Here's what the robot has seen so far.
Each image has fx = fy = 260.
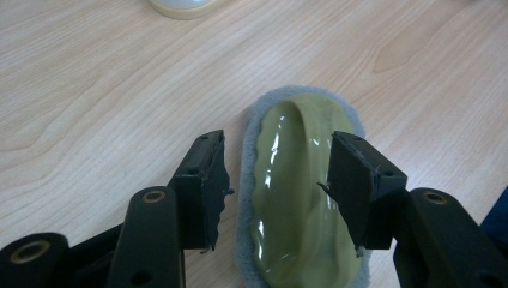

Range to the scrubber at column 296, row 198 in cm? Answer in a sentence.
Seen from the camera, the scrubber at column 296, row 198 lies at a depth of 13.4cm.
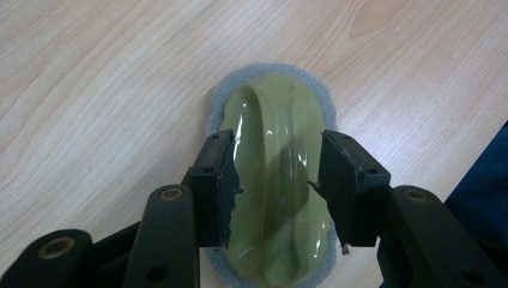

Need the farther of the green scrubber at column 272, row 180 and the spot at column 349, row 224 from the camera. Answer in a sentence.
When the green scrubber at column 272, row 180 and the spot at column 349, row 224 are compared by camera distance, the farther is the green scrubber at column 272, row 180.
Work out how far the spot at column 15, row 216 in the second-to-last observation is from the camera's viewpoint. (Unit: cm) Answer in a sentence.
The spot at column 15, row 216 in the second-to-last observation lies at roughly 15.9cm from the camera.
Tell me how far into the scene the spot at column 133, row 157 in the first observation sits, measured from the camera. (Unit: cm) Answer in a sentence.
The distance between the lens and the spot at column 133, row 157 in the first observation is 17.6cm.
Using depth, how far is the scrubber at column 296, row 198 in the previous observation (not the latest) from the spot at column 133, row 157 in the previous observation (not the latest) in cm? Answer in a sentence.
The segment joining the scrubber at column 296, row 198 in the previous observation (not the latest) and the spot at column 133, row 157 in the previous observation (not the latest) has a length of 11.3cm.
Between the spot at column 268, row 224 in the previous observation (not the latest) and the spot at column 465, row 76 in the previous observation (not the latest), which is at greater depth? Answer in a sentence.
Between the spot at column 268, row 224 in the previous observation (not the latest) and the spot at column 465, row 76 in the previous observation (not the latest), the one lying at greater depth is the spot at column 465, row 76 in the previous observation (not the latest).
